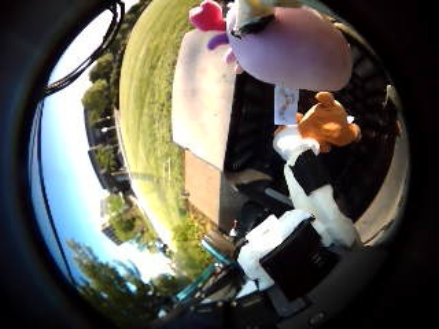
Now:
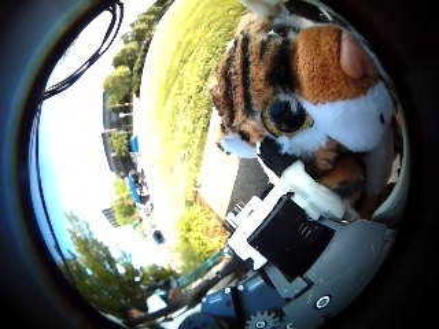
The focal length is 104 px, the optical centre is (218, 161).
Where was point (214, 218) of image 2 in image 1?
[209, 223]
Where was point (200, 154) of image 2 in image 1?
[182, 162]
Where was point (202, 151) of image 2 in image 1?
[183, 159]
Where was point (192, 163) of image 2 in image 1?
[176, 173]
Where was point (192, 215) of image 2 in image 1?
[187, 224]
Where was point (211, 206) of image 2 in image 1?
[204, 212]
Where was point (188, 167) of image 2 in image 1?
[173, 177]
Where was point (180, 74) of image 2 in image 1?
[151, 82]
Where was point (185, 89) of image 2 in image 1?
[157, 97]
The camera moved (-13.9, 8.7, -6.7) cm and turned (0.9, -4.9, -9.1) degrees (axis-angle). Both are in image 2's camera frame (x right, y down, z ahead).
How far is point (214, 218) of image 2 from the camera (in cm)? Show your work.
Same point in image 1: (209, 223)
Lens distortion: too large to triangulate
Estimated depth ≈ 193.4 cm
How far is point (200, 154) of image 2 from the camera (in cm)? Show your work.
Same point in image 1: (182, 162)
Lens distortion: small
Without the rotation = (182, 162) rotated by (-0.9, 4.9, 9.1) degrees = (192, 159)
Disparity in x = 192 - 200 = -8 px, too small to triangulate
Estimated depth ≈ 178.7 cm
